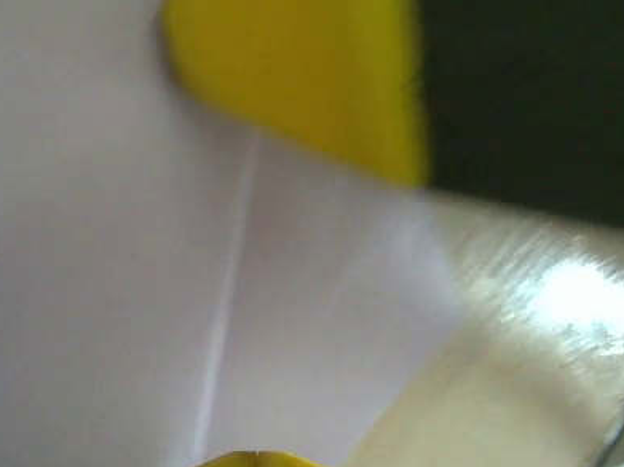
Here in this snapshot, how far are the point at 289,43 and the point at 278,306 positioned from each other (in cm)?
5.4

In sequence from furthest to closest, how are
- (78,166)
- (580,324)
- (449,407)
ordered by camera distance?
(580,324), (449,407), (78,166)

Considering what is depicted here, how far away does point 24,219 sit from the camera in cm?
7.9

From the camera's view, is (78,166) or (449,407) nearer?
(78,166)

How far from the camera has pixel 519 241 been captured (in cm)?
15.9

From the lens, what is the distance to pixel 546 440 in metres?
0.190

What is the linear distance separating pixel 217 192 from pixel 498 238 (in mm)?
80

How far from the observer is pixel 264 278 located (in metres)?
0.108

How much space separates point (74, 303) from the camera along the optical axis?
0.281 ft

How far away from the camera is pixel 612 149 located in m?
0.065

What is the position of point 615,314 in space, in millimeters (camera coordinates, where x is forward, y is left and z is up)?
(203, -93, -25)

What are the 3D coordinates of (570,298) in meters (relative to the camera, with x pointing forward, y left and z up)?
(0.182, -0.071, -0.018)

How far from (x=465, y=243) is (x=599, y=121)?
82 millimetres

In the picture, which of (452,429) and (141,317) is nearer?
(141,317)

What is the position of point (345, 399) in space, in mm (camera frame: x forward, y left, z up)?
(128, -7, -34)

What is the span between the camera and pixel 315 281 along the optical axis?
0.116 m

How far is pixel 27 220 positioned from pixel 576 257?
14.9 cm

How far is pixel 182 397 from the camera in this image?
10.1cm

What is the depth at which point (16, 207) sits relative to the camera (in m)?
0.078

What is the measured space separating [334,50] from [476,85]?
0.048ft

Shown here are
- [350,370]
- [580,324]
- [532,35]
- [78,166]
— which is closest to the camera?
[532,35]
